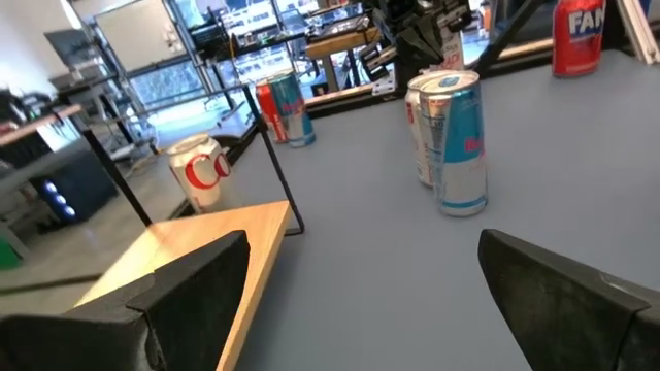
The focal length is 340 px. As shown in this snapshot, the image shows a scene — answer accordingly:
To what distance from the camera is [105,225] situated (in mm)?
2661

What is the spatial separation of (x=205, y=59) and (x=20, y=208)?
2.517m

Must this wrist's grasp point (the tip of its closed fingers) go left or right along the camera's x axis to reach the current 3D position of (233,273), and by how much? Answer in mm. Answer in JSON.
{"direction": "left", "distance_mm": 38}

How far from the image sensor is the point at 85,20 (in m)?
4.095

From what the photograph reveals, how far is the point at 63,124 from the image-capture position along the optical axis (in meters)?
3.111

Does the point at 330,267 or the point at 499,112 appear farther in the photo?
the point at 499,112

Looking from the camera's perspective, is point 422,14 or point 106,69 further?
point 106,69

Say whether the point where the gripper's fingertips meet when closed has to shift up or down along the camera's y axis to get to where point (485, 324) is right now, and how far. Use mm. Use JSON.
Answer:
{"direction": "down", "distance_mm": 79}

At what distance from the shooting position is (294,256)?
1.229 feet

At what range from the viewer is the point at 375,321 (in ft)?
0.881

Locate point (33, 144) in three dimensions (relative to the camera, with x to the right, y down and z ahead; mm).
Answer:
(-2610, -389, 2875)

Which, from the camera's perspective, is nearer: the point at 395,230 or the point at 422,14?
the point at 395,230

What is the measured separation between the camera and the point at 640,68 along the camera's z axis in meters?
0.537

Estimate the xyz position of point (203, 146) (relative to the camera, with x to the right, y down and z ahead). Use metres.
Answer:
(-0.157, -0.052, 0.405)

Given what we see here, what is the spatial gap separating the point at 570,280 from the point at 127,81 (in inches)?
211.08

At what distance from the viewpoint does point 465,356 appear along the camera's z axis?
0.223 meters

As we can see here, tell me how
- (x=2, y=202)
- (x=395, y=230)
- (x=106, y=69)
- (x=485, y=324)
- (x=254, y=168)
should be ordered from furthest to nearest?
(x=106, y=69)
(x=2, y=202)
(x=254, y=168)
(x=395, y=230)
(x=485, y=324)

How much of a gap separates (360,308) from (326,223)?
0.471ft

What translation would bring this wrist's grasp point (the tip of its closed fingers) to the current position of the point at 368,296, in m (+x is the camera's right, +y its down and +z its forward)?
(0.021, 0.075, 0.185)

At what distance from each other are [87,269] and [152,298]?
262.4 centimetres

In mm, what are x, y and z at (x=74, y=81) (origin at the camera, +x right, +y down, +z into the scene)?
(-2677, -1114, 3418)

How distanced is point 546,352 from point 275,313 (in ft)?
0.855

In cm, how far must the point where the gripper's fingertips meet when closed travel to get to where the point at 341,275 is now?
22.6

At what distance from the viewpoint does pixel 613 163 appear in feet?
1.181

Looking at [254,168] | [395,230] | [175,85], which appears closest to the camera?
[395,230]

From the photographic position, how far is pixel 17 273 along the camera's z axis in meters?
2.341

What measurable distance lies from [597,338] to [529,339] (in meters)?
0.021
